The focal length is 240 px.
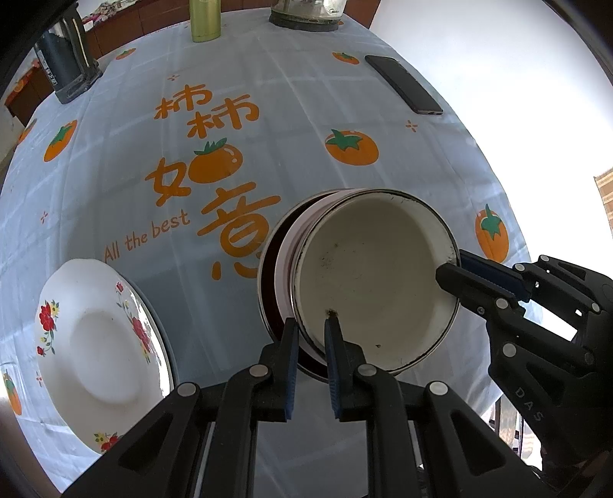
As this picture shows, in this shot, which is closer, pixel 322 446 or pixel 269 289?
pixel 269 289

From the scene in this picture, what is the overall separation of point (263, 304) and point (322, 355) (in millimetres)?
44

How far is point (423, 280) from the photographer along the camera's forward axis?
14.9cm

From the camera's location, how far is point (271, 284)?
13.0 centimetres

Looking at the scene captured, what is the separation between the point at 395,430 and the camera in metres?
0.049

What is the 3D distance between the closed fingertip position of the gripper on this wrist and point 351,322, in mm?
43

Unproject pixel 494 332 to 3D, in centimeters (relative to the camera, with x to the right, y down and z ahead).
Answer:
(9.0, 3.3, 8.4)

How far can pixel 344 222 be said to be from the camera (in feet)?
0.481

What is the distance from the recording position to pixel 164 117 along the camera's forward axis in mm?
210

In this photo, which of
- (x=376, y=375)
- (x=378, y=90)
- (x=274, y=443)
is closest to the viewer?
(x=376, y=375)

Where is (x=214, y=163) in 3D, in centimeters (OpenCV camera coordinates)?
(-9.5, -10.0, 20.7)

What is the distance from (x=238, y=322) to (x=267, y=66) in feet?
1.135

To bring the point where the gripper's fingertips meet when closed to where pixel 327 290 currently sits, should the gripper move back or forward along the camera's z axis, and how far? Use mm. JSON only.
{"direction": "forward", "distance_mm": 28}

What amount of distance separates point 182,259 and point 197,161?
0.103 m

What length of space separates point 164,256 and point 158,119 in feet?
0.609

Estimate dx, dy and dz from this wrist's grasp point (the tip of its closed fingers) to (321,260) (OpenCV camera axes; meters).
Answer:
(0.008, -0.037, 0.024)

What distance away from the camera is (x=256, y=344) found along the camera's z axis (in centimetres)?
18.1

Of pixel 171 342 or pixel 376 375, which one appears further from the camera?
pixel 171 342

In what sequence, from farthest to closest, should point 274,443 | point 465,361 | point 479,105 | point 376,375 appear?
point 479,105, point 465,361, point 274,443, point 376,375

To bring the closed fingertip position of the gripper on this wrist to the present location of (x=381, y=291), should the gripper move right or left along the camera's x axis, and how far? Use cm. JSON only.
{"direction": "right", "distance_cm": 5.3}

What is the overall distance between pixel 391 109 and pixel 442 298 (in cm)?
27.9

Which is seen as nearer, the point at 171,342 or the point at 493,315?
the point at 493,315

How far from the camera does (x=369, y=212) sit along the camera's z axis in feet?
0.471

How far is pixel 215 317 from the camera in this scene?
17.9cm

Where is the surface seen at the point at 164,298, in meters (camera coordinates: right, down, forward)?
(-0.124, 0.030, 0.174)

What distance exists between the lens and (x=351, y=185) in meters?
0.226

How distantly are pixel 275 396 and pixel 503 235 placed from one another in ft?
1.198
